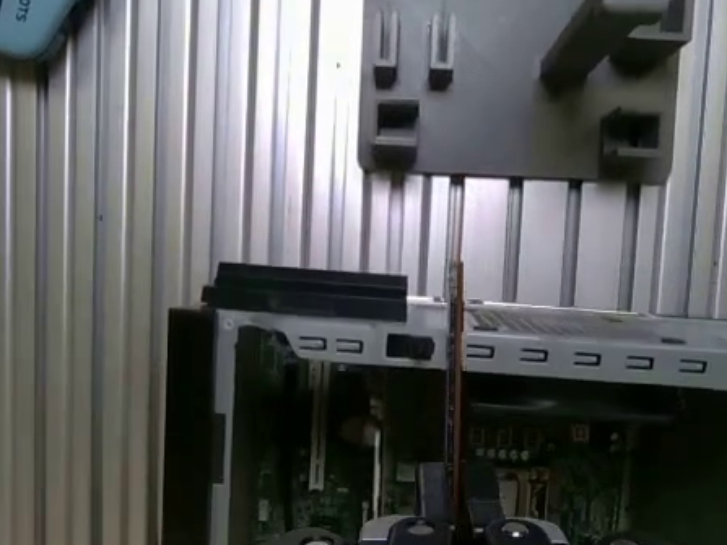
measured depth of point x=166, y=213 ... 43.9 cm
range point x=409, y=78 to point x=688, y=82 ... 18.5 cm
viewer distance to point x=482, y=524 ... 12.2 cm
